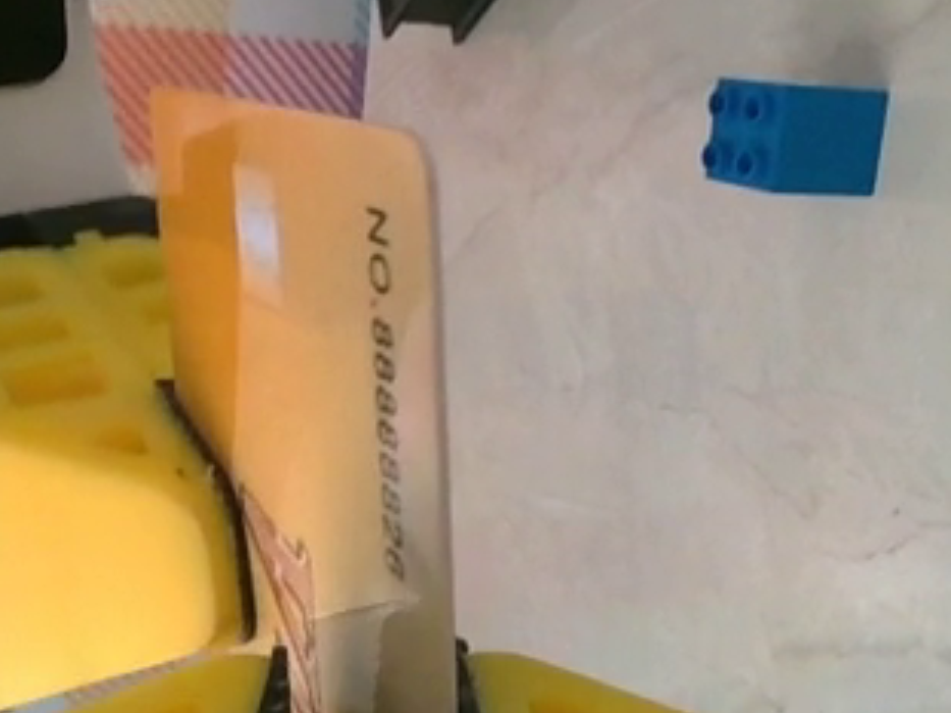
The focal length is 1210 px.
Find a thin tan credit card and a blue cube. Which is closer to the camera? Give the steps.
Thin tan credit card: at (301, 249), depth ≈ 8.5 cm
Blue cube: at (781, 136), depth ≈ 34.3 cm
Comparison: 8.5 < 34.3
Answer: thin tan credit card
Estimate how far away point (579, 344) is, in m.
0.517
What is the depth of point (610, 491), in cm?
49.3
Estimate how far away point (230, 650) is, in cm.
11.3
